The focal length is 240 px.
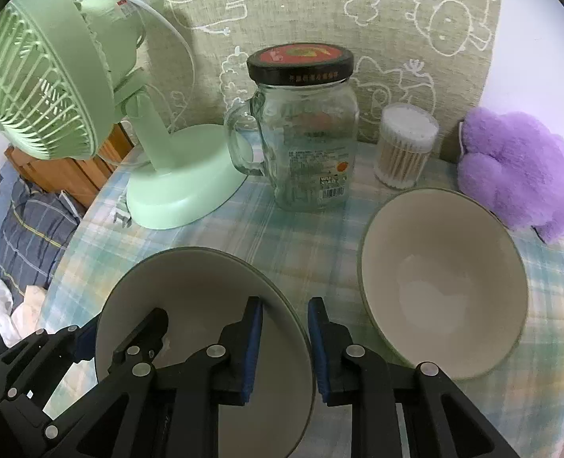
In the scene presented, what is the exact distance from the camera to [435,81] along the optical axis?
0.626 feet

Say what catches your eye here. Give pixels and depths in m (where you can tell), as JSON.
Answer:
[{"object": "table", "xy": [306, 249], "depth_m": 0.210}, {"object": "small tub", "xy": [407, 150], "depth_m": 0.193}, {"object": "lidded glass jar", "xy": [310, 138]}]

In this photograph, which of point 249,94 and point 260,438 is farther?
point 249,94

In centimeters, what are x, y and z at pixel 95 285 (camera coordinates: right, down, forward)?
(-21.2, 6.0, 21.2)

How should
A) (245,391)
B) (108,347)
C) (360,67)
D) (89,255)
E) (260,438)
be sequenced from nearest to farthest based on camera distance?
(245,391)
(260,438)
(108,347)
(360,67)
(89,255)

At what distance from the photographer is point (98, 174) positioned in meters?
0.48

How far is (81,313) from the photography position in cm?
19.4

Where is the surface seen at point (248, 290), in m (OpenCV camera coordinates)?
(-0.016, 0.029, 0.113)

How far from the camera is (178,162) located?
0.870 ft

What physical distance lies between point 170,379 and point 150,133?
0.804ft

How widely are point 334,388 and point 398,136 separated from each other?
0.664ft

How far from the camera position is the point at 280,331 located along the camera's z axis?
10.7 centimetres

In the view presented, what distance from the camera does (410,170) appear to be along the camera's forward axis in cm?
21.3

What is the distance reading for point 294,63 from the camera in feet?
0.39

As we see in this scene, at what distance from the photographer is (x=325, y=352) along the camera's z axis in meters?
0.07

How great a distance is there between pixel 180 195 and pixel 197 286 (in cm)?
14.8

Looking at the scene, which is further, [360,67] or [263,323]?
[360,67]

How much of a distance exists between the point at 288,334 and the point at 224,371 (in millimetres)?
42
